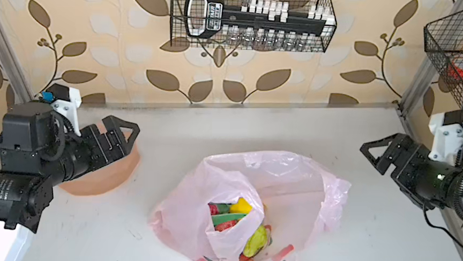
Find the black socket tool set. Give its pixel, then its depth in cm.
(297, 29), 86.6 cm
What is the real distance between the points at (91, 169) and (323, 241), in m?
0.598
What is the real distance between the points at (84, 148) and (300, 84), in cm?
79.8
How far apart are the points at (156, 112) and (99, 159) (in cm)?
62.9
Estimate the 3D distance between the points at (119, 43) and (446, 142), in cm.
81.6
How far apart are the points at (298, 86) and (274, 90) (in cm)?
7.2
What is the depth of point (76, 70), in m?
1.169
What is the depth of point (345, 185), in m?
0.677
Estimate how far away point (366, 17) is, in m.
1.026
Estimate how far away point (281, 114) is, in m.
1.237
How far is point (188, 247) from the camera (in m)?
0.771
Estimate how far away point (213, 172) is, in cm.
69.2
